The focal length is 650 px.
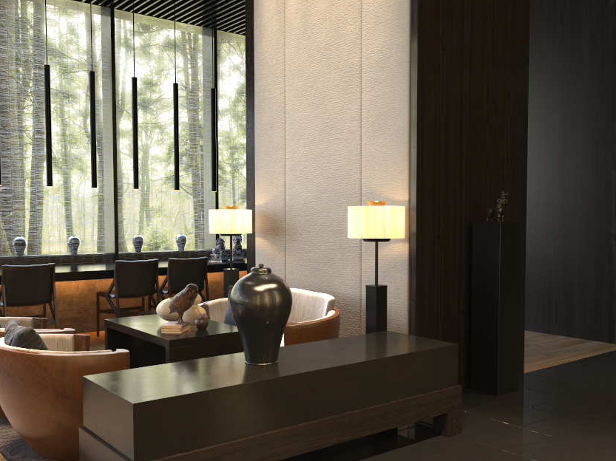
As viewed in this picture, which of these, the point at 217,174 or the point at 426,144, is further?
the point at 217,174

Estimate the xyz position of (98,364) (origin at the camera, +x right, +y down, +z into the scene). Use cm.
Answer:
(-104, 67, 327)

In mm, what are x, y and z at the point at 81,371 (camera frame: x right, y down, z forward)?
(-1112, 697, 3218)

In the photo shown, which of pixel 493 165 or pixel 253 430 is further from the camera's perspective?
pixel 493 165

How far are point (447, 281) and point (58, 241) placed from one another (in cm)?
547

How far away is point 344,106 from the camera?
16.3ft

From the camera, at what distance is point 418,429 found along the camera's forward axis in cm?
377

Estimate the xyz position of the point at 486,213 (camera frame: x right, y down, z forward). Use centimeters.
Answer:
(133, -12, 483)

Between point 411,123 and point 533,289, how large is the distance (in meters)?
3.48

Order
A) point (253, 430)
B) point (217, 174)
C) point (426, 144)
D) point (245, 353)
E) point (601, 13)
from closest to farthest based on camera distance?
point (253, 430) < point (245, 353) < point (426, 144) < point (601, 13) < point (217, 174)

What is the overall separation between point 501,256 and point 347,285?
1172 millimetres

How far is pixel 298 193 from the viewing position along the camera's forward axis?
545 cm

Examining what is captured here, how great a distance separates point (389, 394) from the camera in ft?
11.1

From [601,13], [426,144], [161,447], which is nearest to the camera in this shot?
[161,447]

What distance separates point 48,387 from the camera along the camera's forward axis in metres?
3.18

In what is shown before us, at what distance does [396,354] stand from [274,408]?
2.60ft

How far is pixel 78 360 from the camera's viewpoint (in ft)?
10.5

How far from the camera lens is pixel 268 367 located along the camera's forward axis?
3.13m

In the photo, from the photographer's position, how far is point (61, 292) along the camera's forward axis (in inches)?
276

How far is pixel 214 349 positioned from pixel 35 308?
11.7 ft

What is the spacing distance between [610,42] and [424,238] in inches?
138

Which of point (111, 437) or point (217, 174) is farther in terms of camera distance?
point (217, 174)

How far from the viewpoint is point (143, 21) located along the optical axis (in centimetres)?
909
